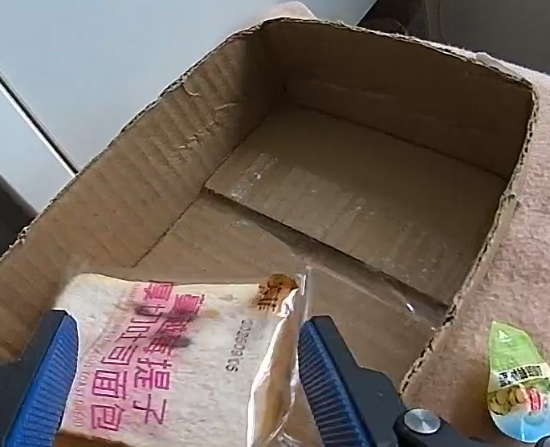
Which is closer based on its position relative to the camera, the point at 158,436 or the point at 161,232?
the point at 158,436

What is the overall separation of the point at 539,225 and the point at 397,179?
0.076 metres

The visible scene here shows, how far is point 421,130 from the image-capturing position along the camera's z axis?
24.3cm

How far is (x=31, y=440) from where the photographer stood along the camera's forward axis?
0.074 m

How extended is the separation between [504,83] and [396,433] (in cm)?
15.8

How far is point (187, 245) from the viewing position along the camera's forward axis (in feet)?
0.833

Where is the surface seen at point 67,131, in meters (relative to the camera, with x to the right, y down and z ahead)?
(-0.134, -0.060, 0.299)

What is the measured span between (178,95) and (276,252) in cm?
9.4

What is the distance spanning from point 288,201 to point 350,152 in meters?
0.044

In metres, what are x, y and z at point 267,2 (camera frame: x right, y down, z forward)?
(-0.001, -0.195, 0.408)

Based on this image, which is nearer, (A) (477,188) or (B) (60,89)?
(A) (477,188)

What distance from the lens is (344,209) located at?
0.788 feet

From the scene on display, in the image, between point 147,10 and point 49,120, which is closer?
point 49,120

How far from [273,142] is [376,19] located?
536 millimetres

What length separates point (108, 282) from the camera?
8.30 inches

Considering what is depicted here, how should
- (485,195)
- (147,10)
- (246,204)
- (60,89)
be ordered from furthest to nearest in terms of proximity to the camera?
(147,10), (60,89), (246,204), (485,195)

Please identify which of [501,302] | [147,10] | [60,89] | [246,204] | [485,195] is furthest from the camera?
[147,10]

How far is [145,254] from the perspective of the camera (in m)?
0.257

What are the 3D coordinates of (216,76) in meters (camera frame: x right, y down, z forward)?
(-0.030, -0.079, 0.257)

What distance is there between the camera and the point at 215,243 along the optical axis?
250 mm

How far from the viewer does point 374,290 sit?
0.694 feet

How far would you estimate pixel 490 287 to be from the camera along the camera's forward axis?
20.3 cm

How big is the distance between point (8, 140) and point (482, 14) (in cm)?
69.6
